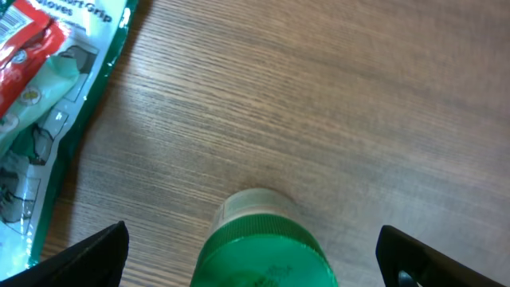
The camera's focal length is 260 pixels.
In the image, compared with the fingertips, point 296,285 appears lower.
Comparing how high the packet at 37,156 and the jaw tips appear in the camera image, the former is higher.
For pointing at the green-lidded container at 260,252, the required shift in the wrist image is down.
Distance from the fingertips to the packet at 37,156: 0.16 metres.
